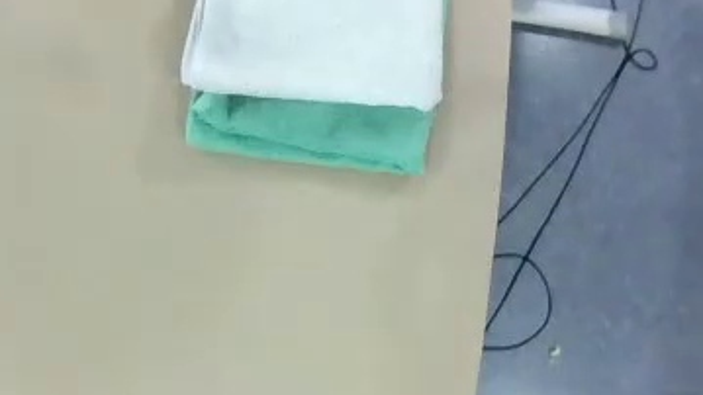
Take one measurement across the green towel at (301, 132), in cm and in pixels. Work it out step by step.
Actual span ~ 17.0 cm
Edge pixels: (186, 123), (427, 142)
Span in pixels = sqrt((427 - 186)**2 + (142 - 123)**2) = 242 px
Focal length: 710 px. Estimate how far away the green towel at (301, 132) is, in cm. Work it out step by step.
Depth = focal length * actual span / span in pixels = 710 * 17.0 / 242 = 49.9 cm
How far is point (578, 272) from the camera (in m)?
1.366
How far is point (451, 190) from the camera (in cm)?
50.6
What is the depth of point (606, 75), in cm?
136.9
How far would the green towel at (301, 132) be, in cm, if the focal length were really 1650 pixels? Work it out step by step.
Depth = focal length * actual span / span in pixels = 1650 * 17.0 / 242 = 115.9 cm
